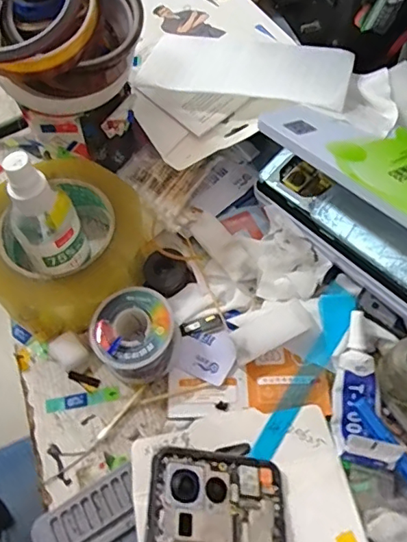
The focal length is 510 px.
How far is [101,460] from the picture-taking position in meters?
0.33

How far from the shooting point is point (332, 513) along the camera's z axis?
1.004 ft

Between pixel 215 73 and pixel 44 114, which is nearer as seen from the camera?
pixel 44 114

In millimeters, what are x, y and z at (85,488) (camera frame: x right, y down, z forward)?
(-71, 127, 321)

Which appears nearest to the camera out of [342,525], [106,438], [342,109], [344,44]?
[342,525]

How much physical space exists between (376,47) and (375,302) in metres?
0.22

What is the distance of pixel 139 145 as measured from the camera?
41.0 cm

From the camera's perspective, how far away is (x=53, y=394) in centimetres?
34.8

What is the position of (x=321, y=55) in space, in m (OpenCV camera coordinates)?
(0.099, -0.180, 0.410)

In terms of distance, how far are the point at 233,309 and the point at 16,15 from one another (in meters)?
0.24

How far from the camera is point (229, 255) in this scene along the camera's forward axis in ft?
1.19

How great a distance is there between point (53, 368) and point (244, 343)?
0.13m

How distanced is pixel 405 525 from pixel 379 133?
23.7cm

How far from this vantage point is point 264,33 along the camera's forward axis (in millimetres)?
440

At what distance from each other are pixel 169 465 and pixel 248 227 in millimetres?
178

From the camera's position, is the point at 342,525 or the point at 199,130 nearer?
the point at 342,525

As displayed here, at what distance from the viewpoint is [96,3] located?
0.939 ft

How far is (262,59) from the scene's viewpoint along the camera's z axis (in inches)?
16.05

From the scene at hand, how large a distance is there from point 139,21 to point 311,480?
0.30m

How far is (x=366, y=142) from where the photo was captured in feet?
1.12

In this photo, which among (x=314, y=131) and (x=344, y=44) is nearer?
(x=314, y=131)

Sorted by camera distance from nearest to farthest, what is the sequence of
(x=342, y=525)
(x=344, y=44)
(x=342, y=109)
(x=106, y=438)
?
(x=342, y=525)
(x=106, y=438)
(x=342, y=109)
(x=344, y=44)

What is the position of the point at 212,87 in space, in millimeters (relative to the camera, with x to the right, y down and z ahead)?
(8, -151, 400)
